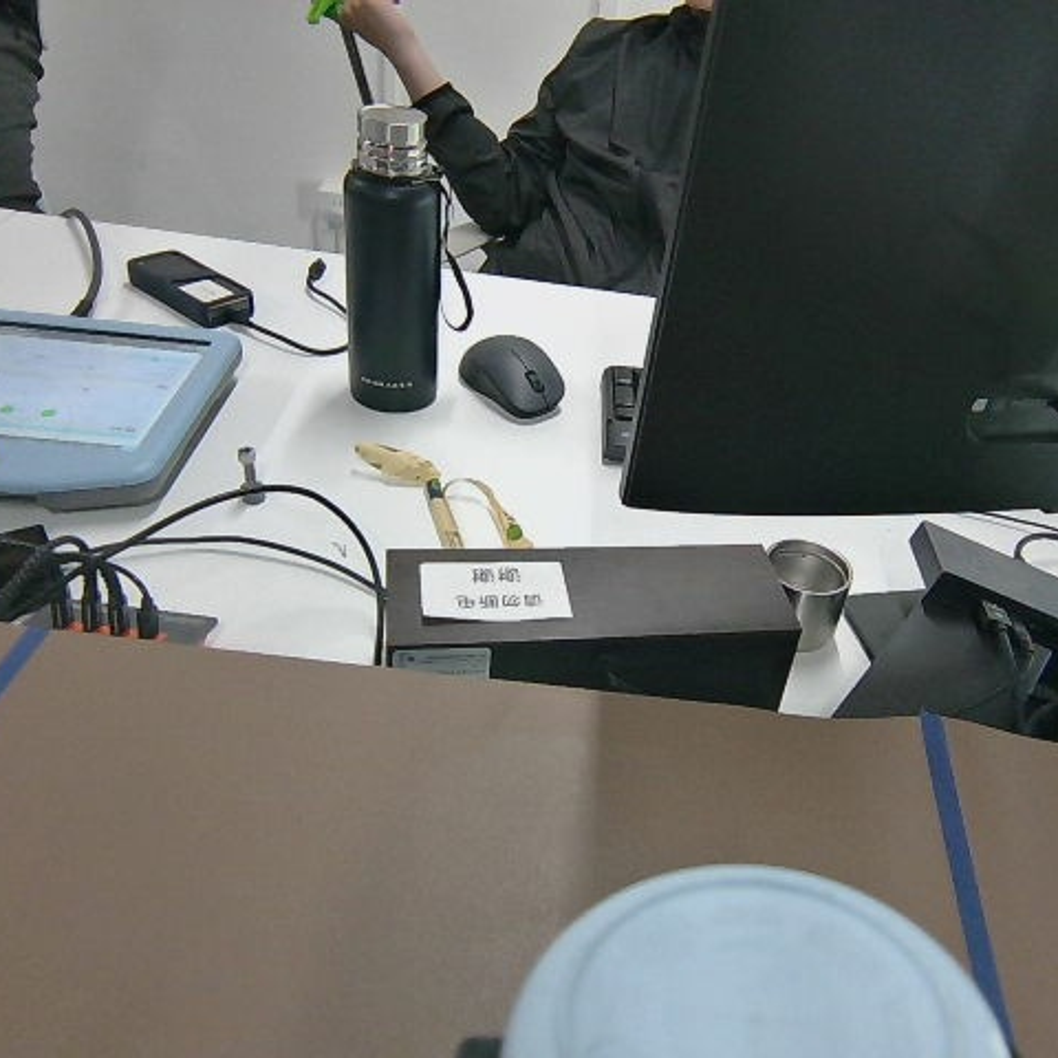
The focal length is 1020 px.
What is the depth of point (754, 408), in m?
0.494
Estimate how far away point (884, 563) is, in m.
0.747
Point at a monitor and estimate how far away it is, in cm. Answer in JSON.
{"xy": [959, 210], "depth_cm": 44.4}
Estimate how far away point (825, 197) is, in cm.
42.8
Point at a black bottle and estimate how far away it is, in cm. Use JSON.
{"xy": [391, 181], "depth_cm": 72.5}
